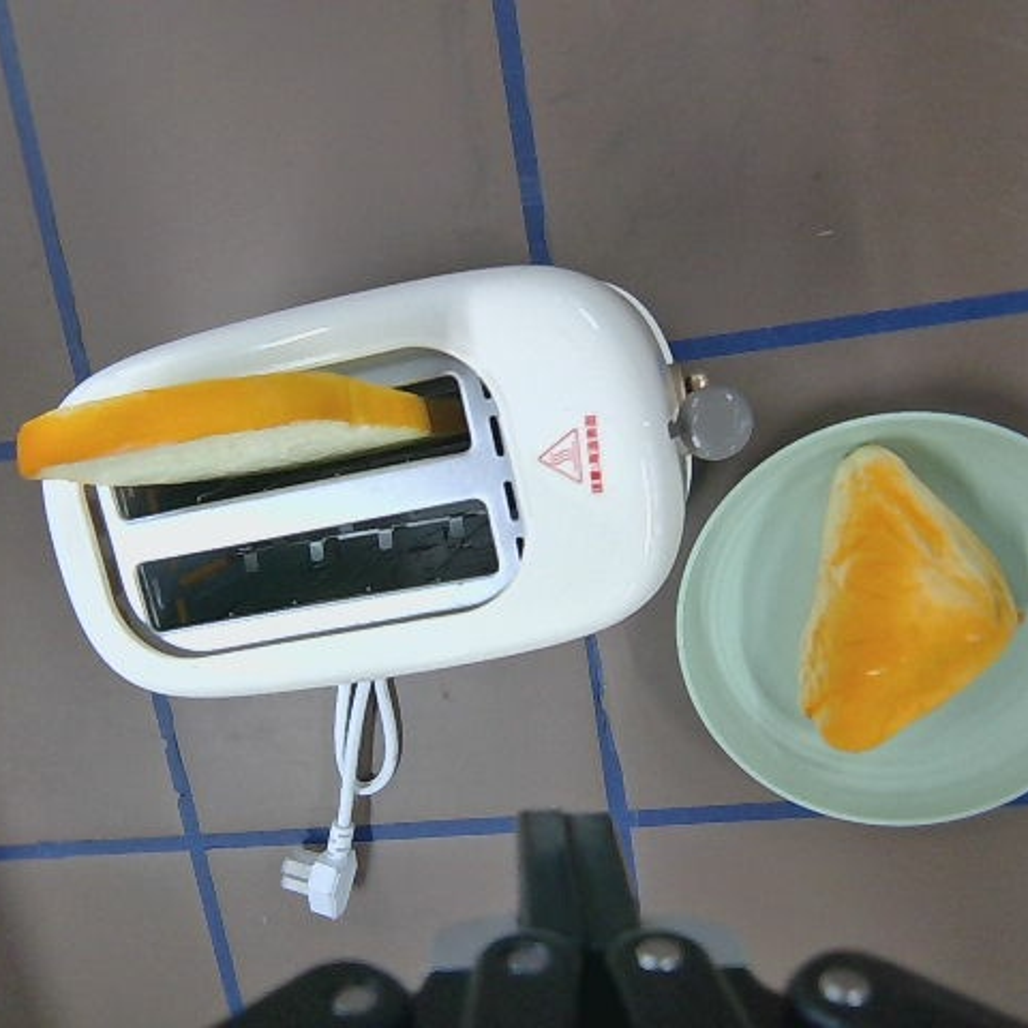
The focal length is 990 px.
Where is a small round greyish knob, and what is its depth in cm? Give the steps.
Location: (712, 427)
Endpoints: (702, 459), (726, 385)
Size in the image = √((726 - 702)² + (459 - 385)²) = 78 px
Real size ≈ 2.5 cm
Depth = focal length · real size / size in the image = 990 · 2.5 / 78 = 31.7 cm
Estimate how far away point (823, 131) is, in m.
0.43
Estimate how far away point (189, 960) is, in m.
0.59
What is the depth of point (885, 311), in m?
0.45
